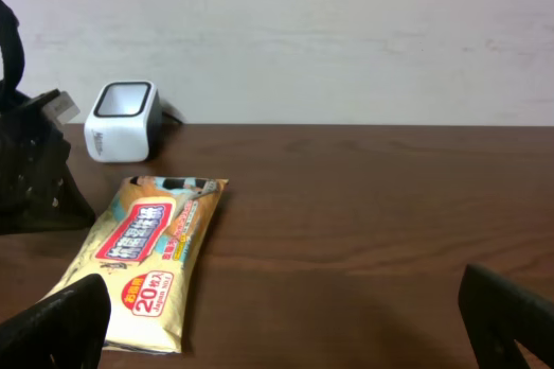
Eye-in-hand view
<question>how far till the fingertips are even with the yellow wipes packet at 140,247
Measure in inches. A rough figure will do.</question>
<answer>7 in.</answer>
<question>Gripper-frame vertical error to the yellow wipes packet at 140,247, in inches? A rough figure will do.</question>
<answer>Down by 4 in.</answer>
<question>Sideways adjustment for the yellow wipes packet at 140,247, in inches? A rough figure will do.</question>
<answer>Left by 5 in.</answer>
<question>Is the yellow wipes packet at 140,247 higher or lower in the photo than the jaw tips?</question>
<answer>Higher.</answer>
